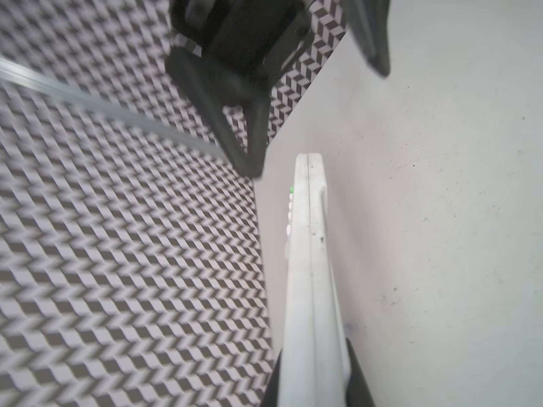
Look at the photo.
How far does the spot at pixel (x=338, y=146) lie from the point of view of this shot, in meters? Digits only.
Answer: 0.484
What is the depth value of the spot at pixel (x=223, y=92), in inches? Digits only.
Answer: 6.5
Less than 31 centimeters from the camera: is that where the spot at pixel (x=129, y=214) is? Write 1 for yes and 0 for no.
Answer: 0
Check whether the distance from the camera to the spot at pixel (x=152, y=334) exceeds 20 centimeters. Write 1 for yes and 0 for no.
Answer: 1
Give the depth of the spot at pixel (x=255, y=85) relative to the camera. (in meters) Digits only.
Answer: 0.176
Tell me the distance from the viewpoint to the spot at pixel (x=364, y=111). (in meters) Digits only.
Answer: 0.441
